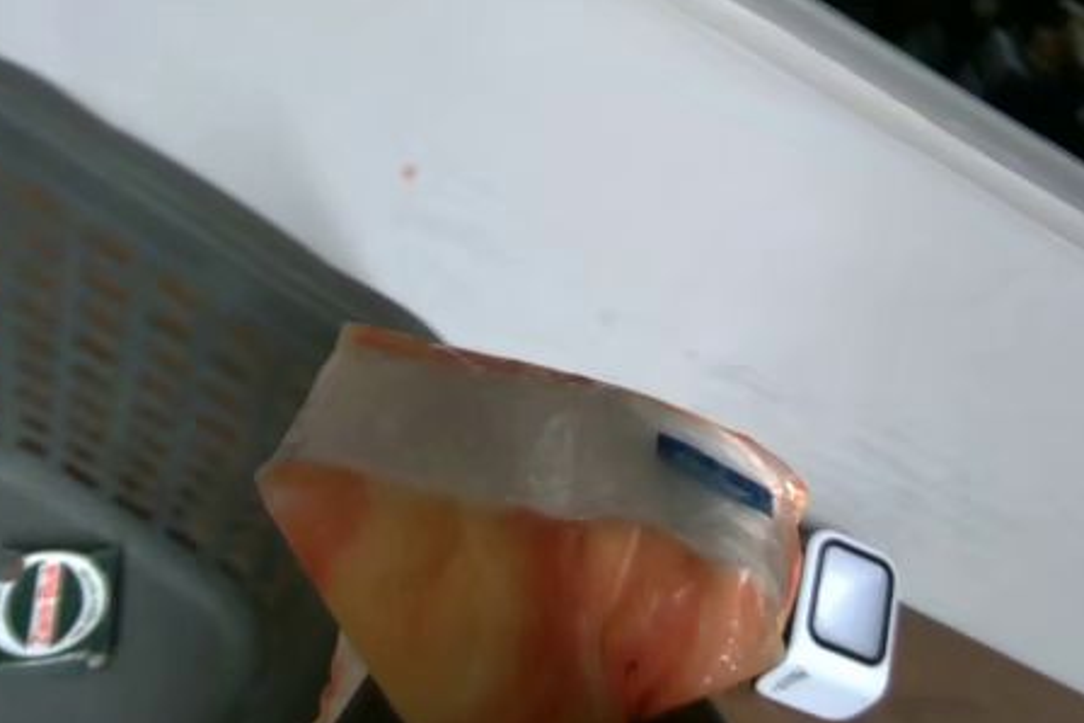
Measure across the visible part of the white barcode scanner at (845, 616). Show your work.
Physical span ≈ 13.3 cm
Edges: (810, 714), (870, 550)
Span in pixels = √((870 - 810)² + (714 - 550)²) = 175 px
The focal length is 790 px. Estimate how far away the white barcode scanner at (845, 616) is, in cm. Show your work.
Distance from the camera = focal length × physical span / span in pixels = 790 × 13.3 / 175 = 60.0 cm
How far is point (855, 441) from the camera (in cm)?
59.3
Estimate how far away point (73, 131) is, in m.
0.301
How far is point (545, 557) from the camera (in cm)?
6.7
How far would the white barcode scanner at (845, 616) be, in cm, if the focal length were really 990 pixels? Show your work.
Distance from the camera = focal length × physical span / span in pixels = 990 × 13.3 / 175 = 75.2 cm
